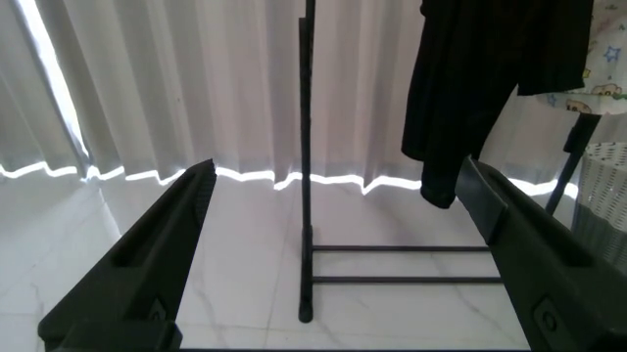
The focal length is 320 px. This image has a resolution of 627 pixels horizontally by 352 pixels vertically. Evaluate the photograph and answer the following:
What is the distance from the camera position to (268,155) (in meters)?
1.540

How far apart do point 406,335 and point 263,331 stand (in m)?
0.379

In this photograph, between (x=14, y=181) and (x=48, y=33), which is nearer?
(x=48, y=33)

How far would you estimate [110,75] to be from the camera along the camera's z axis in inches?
51.54

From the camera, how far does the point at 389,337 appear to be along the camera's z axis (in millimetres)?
834

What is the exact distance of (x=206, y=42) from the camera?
51.25 inches

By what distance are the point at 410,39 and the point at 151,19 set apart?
1.040 metres

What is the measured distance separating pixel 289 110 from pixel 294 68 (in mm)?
189

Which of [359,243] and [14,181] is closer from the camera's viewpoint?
[359,243]

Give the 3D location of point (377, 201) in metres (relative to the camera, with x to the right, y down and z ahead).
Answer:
(0.291, 0.105, 1.373)

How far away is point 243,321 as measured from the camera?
2.841 ft

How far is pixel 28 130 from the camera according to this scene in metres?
1.437

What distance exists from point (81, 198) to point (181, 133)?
492mm

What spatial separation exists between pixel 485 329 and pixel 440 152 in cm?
50.3

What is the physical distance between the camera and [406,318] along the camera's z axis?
0.884 meters

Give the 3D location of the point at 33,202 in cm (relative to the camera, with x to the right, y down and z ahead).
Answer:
(-113.9, 10.4, 130.4)

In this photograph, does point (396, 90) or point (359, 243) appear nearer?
point (359, 243)

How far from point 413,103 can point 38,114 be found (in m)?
1.566

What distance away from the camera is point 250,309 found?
2.953ft

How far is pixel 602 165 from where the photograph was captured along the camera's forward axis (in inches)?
30.04

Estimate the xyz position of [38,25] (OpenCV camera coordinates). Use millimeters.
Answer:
(-1019, -573, 1189)
